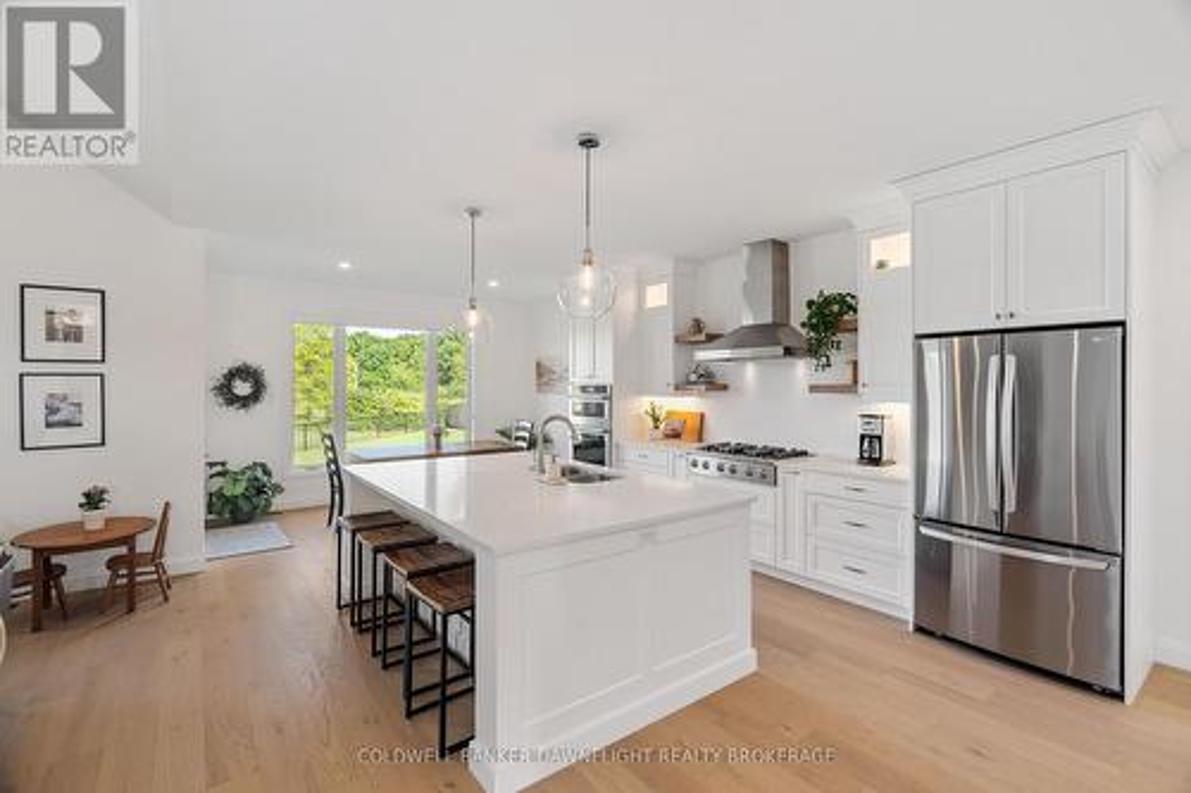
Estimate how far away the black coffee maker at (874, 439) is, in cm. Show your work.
Endpoints: (873, 413), (873, 466)
True size ≈ 37.4 cm
Size in pixels = 466 − 413 = 53 px
Focal length ≈ 560 px
Depth = focal length × true size / size in pixels = 560 × 37.4 / 53 = 395.2 cm
